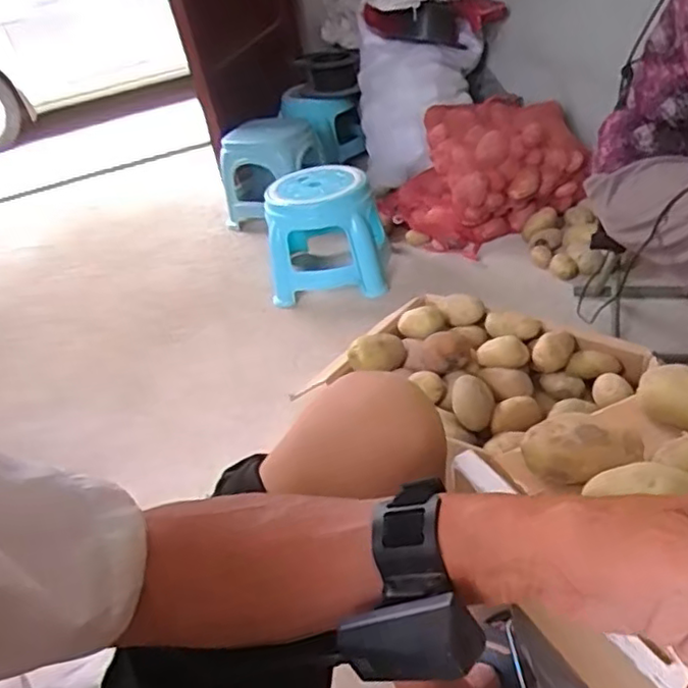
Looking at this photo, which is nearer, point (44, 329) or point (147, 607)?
point (147, 607)

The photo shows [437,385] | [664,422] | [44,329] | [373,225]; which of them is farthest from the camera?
[44,329]

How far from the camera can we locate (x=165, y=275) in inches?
70.62

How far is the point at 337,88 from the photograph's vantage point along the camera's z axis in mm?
2192

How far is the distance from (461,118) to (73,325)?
1.140m

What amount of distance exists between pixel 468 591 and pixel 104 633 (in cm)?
18.9

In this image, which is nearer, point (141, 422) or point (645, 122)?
point (645, 122)

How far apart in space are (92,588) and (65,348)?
155.9 centimetres

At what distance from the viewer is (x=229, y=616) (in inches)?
14.55

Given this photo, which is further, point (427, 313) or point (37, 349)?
point (37, 349)

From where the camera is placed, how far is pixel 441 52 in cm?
190.1

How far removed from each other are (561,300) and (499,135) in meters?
0.450

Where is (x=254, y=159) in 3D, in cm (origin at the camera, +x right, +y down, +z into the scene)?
(-24.5, -51.9, 190.9)

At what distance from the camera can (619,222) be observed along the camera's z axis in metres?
1.012

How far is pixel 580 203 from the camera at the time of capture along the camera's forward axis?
1695 mm

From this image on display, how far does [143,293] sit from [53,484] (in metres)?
1.466

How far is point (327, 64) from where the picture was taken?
213.5 cm

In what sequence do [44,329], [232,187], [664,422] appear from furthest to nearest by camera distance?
[232,187]
[44,329]
[664,422]

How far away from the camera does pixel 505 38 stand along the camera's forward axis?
1933mm

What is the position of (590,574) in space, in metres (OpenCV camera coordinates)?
(0.113, 0.105, 0.283)

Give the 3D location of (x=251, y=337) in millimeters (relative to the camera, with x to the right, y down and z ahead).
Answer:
(-213, -13, 1575)

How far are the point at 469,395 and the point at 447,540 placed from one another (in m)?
0.555

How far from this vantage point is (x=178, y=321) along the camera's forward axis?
166.9cm
